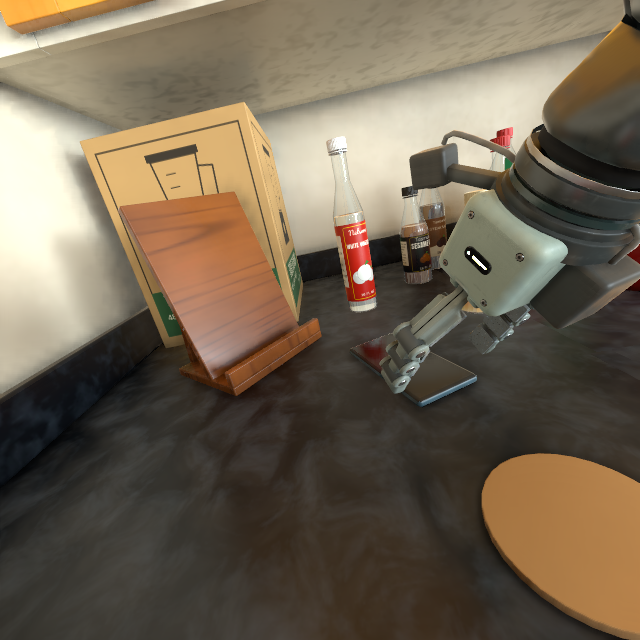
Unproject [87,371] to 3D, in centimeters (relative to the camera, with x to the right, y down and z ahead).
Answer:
(-32.2, 7.1, 43.0)

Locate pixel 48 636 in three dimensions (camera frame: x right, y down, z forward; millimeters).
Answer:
(-152, 177, 174)

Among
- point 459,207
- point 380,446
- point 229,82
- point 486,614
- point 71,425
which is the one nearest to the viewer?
point 486,614

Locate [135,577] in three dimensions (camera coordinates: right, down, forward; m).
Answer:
(-0.116, 0.162, 0.195)

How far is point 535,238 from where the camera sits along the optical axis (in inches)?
5.51

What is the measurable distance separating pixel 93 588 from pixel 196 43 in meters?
0.587

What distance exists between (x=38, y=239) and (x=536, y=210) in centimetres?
55.5

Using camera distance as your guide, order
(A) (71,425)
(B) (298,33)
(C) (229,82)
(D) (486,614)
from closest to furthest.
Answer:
(D) (486,614) → (A) (71,425) → (B) (298,33) → (C) (229,82)

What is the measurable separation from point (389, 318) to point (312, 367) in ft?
0.560

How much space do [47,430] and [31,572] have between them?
19.1cm

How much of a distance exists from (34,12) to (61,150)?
207mm

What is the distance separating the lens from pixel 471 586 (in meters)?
0.156

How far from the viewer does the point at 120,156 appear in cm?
47.9

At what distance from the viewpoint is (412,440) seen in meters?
0.253

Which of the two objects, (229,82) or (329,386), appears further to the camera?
(229,82)

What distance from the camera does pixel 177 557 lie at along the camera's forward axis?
7.93 inches

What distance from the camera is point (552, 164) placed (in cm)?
13.0

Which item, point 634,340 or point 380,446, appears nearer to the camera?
point 380,446

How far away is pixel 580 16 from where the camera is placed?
0.604 metres

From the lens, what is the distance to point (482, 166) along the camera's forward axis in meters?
0.809

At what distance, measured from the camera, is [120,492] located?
26.6 centimetres

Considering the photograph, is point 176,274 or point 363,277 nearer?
point 176,274

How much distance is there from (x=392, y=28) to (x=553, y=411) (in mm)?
594
